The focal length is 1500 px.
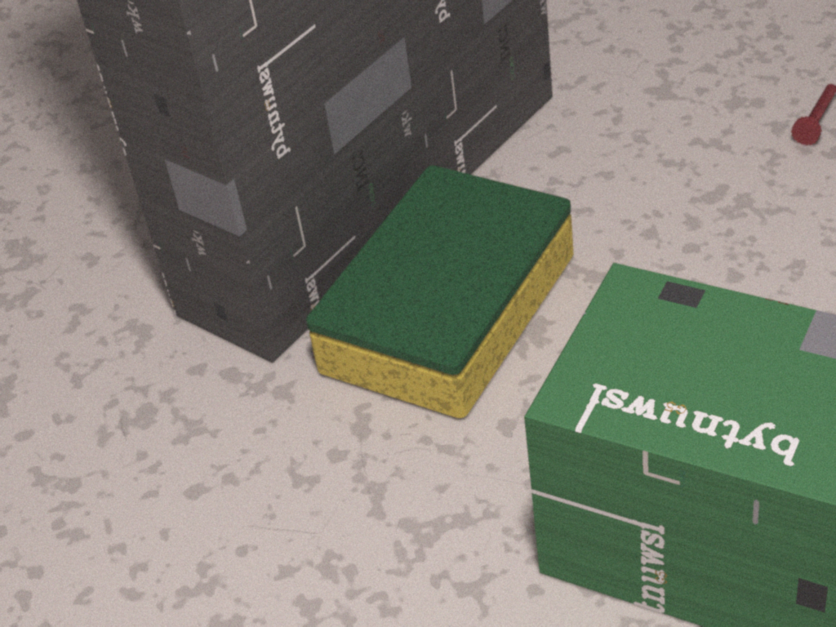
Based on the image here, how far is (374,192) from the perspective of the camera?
23.27 inches

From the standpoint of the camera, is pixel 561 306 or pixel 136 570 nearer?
pixel 136 570

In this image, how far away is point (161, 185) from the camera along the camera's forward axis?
54.4cm

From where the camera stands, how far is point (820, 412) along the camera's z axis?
42.6 centimetres

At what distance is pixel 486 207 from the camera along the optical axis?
1.915 ft

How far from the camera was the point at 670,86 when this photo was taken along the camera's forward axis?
2.221ft

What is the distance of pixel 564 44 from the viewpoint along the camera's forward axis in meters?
0.710

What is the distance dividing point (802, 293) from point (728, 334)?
5.15 inches

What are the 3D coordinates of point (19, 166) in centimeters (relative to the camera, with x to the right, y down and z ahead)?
(-18.3, -6.8, 69.0)

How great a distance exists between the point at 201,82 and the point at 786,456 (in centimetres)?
21.9

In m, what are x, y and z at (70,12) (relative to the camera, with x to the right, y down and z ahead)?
(-0.181, -0.157, 0.783)

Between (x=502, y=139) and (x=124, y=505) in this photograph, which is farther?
(x=502, y=139)

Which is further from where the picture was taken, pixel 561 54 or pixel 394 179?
pixel 561 54

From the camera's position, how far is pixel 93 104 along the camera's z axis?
0.720 meters

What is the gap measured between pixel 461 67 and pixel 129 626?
10.19 inches

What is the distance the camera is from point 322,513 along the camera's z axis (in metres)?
0.521

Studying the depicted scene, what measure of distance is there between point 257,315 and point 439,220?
0.080 metres

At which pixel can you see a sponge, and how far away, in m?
[442,290], 0.553 m
